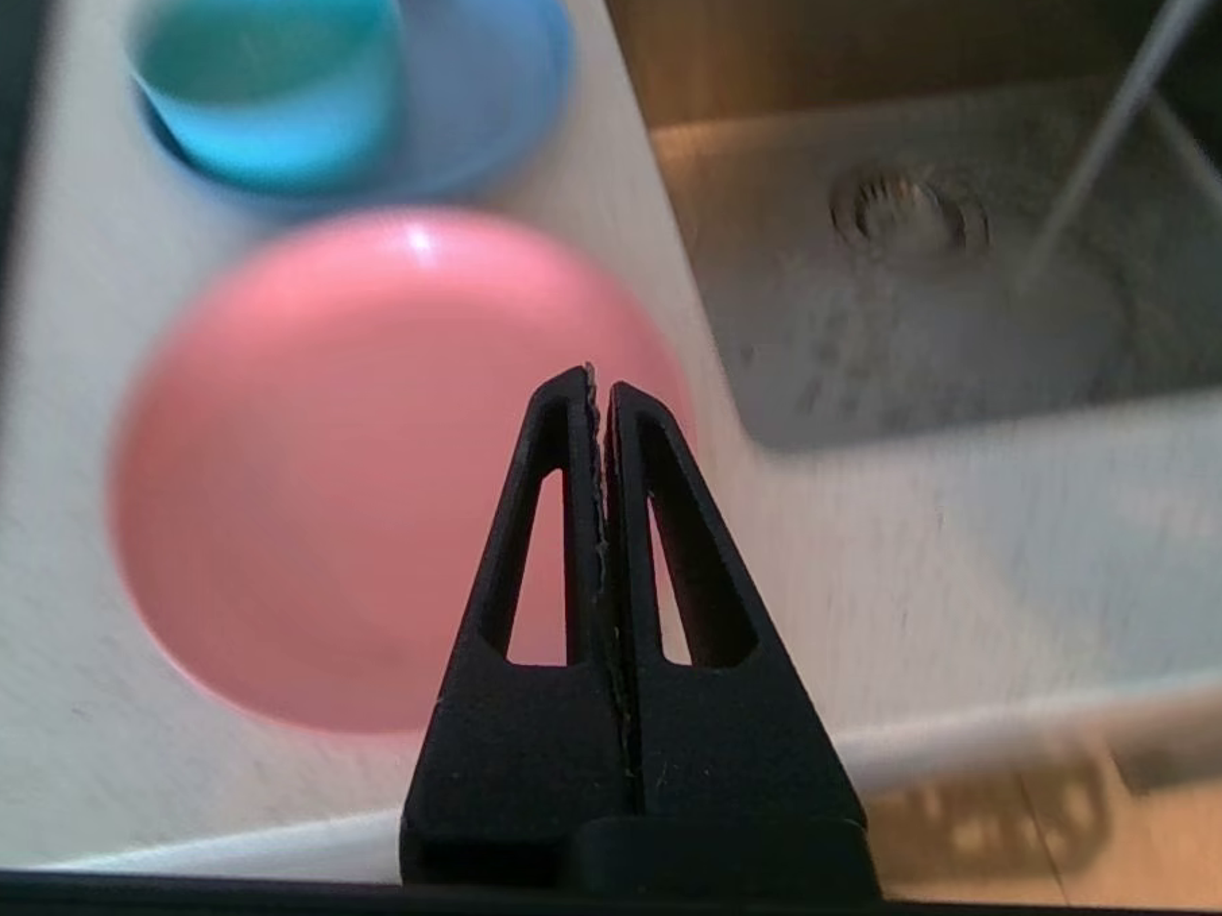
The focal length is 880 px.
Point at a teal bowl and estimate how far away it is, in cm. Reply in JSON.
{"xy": [266, 27], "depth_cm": 41.6}
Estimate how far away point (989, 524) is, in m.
0.317
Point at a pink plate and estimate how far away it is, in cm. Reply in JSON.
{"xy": [350, 367], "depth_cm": 34.5}
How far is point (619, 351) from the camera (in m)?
0.335
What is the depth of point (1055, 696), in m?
0.288
